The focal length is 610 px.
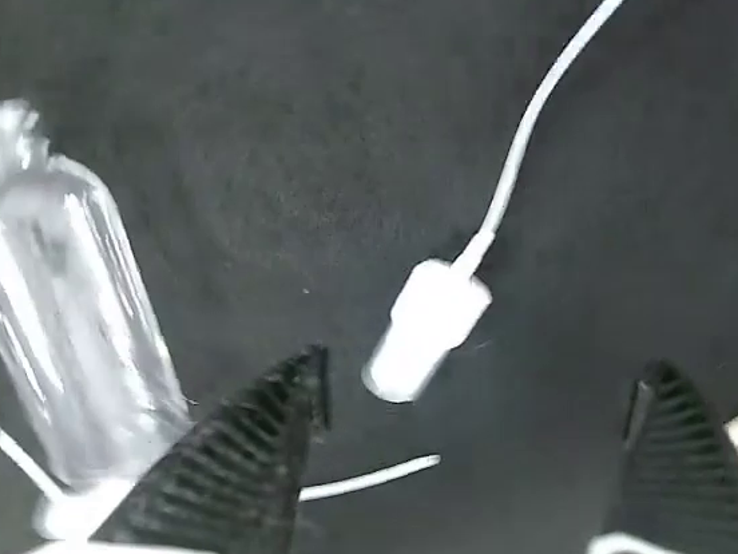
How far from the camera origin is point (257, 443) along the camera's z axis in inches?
4.07

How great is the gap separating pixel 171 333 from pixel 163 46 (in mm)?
90

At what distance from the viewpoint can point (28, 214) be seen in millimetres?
152

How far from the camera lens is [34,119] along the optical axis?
0.156m

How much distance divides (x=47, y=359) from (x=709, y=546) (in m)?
0.167

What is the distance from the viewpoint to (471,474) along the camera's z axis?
0.728 feet

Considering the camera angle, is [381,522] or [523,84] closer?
[523,84]

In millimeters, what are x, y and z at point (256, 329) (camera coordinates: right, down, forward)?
(-37, 18, 201)

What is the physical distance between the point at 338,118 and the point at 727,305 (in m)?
0.133

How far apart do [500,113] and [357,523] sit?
6.33 inches

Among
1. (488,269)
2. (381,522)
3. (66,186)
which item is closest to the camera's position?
(66,186)

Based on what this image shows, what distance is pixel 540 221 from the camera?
180 mm

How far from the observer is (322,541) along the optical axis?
23.9 centimetres

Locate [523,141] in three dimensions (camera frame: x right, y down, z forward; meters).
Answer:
(0.043, -0.038, 0.170)

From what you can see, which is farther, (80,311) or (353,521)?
(353,521)

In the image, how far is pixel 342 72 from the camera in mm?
165

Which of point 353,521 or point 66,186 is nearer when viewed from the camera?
point 66,186

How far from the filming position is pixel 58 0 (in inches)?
6.29

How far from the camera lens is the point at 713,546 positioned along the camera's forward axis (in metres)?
0.076

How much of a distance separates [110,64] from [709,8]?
15.8 cm

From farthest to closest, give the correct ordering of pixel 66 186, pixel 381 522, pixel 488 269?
pixel 381 522 → pixel 488 269 → pixel 66 186

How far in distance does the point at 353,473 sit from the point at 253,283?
83 mm

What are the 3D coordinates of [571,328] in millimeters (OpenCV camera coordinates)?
(66, 17, 195)
